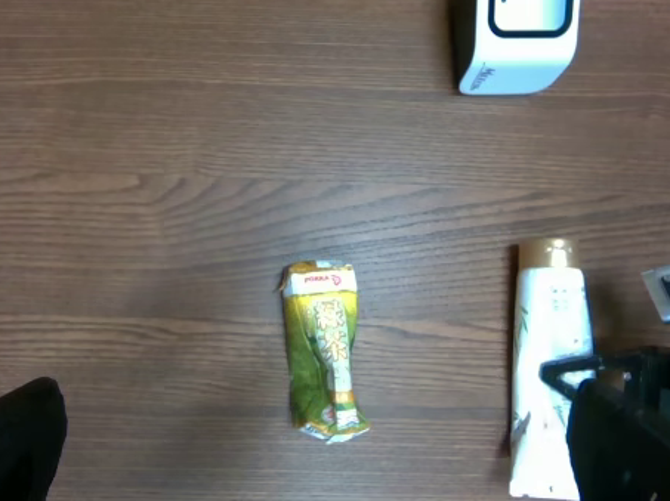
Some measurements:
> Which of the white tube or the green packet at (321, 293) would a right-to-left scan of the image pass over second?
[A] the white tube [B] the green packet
[B] the green packet
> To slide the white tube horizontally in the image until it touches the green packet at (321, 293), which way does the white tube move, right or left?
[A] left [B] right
[A] left
